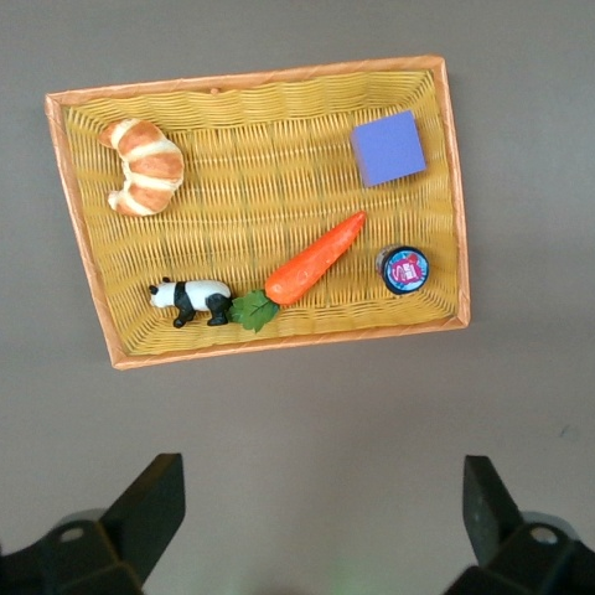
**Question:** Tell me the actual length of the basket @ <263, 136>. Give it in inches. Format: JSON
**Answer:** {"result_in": 15.7}

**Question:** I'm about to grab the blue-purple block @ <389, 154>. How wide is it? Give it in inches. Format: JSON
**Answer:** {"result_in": 2.6}

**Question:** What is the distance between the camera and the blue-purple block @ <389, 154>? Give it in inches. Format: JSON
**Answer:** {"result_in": 19.2}

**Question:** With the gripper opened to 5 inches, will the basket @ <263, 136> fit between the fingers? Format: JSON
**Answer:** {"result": false}

